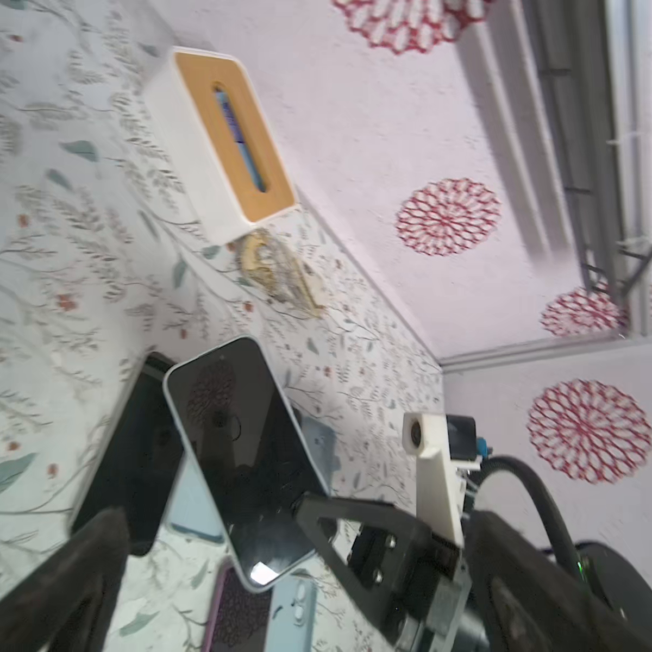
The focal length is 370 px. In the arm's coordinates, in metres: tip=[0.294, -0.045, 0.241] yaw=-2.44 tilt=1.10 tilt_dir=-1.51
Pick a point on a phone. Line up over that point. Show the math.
Phone: at (260, 428)
Going straight down, the gripper lands at: (29, 487)
Offset right in the picture: about 0.115 m
Offset up in the picture: about 0.036 m
Picture right, in the arm's axes = (cos(yaw), sin(yaw)) = (cos(-2.44), sin(-2.44)) = (-0.764, -0.645)
Picture up, in the arm's axes = (-sin(yaw), cos(yaw)) = (0.645, -0.764)
Move = offset right * picture right + offset up * picture up = 0.115 * (-0.764, -0.645) + 0.036 * (0.645, -0.764) = (-0.065, -0.102) m
New position = tip + move = (0.294, -0.045) + (-0.065, -0.102) = (0.229, -0.147) m
Distance to move = sqrt((-0.065)^2 + (-0.102)^2) = 0.121 m
Lined up already (within 0.02 m)? 0.121 >= 0.02, so no
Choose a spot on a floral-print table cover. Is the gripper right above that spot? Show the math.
Floral-print table cover: at (10, 256)
Going straight down, the gripper lands at: (29, 487)
Offset right in the picture: about -0.040 m
Offset up in the picture: about 0.144 m
Picture right, in the arm's axes = (cos(yaw), sin(yaw)) = (cos(-2.44), sin(-2.44)) = (-0.764, -0.645)
Picture up, in the arm's axes = (-sin(yaw), cos(yaw)) = (0.645, -0.764)
Move = offset right * picture right + offset up * picture up = -0.040 * (-0.764, -0.645) + 0.144 * (0.645, -0.764) = (0.123, -0.084) m
New position = tip + move = (0.294, -0.045) + (0.123, -0.084) = (0.417, -0.129) m
Distance to move = sqrt(0.123^2 + (-0.084)^2) = 0.149 m
Lined up (within 0.02 m)? 0.149 >= 0.02, so no
